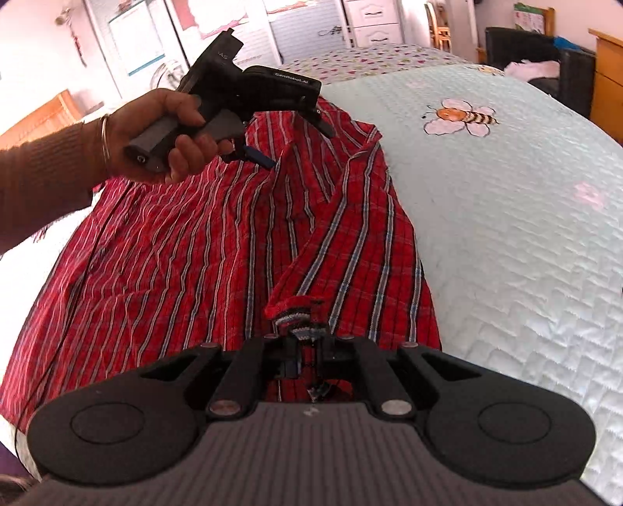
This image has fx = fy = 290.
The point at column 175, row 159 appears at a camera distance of 233 mm.
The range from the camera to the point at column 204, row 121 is 243 mm.
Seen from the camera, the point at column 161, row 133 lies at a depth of 226 mm.
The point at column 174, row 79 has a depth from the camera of 1768 mm.
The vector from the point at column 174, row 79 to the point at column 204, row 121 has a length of 2282 mm.
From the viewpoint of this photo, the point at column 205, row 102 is 253 mm away.
